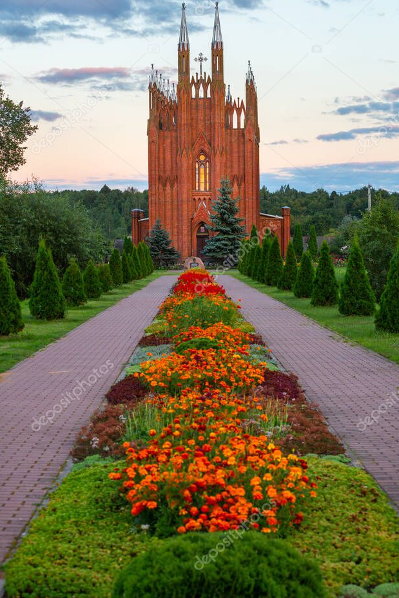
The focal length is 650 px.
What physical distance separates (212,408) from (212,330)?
400 cm

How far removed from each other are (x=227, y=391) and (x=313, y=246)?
4893 cm

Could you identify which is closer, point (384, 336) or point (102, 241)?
point (384, 336)

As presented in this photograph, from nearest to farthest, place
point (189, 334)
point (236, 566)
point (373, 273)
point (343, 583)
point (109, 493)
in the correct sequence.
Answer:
point (236, 566)
point (343, 583)
point (109, 493)
point (189, 334)
point (373, 273)

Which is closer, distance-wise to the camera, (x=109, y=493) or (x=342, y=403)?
(x=109, y=493)

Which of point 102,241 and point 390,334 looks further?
point 102,241

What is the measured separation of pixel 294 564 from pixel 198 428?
2.12 meters

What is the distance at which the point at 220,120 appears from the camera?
58.7m

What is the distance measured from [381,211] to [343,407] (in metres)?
15.9

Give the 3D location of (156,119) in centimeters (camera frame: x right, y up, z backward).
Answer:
(-393, 1659, -5945)

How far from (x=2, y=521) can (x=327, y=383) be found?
20.3 feet

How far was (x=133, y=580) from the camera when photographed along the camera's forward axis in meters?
3.27

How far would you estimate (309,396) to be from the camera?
30.1ft

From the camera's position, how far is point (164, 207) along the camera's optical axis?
6004 centimetres

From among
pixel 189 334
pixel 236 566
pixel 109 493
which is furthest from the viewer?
pixel 189 334

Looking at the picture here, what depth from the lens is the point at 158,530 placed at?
14.6 feet

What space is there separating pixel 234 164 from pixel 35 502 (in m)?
56.6

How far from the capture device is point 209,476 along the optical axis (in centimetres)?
451

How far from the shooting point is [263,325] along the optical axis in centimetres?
1727

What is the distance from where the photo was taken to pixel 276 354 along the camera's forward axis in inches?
503

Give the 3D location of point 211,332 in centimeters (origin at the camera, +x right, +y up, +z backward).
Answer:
(20, -54, -1060)

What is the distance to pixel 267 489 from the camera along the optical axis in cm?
441

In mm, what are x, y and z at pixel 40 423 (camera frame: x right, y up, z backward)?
(-1924, -1505, -7849)
